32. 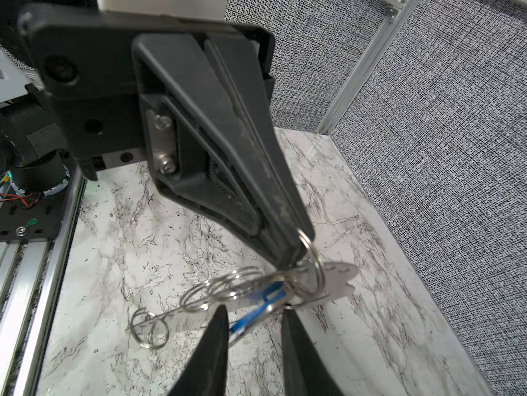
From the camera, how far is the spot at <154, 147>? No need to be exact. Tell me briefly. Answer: Close to 0.09 meters.
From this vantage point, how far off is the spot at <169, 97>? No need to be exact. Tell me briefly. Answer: Approximately 0.07 meters.
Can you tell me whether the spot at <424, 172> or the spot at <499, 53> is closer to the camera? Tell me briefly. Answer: The spot at <499, 53>, I think.
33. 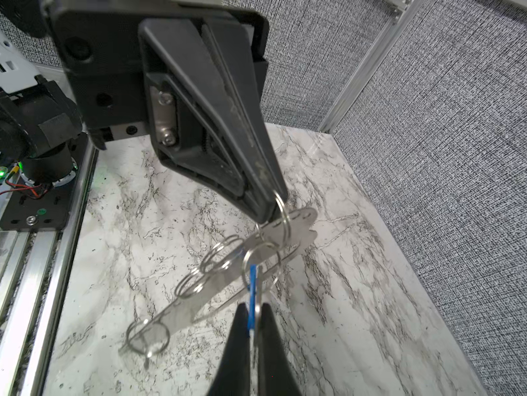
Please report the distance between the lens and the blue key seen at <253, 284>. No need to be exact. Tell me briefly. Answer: Maybe 0.09 meters.
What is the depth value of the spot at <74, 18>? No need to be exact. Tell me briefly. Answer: It's 0.07 meters away.
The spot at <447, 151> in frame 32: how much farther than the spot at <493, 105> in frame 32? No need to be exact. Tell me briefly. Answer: I'd say 0.07 meters.
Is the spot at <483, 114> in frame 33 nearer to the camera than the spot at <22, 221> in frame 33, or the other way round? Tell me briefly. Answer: I'd say the spot at <22, 221> in frame 33.
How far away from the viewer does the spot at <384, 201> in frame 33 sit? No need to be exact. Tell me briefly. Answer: 0.69 meters.
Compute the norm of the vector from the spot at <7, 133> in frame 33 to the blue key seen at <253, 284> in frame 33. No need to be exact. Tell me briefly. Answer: About 0.34 meters.
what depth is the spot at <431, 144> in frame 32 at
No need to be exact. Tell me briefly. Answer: Estimated at 0.57 meters.
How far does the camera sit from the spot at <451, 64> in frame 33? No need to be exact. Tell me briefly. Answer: Somewhere near 0.54 meters.
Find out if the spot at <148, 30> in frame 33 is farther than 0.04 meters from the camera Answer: Yes
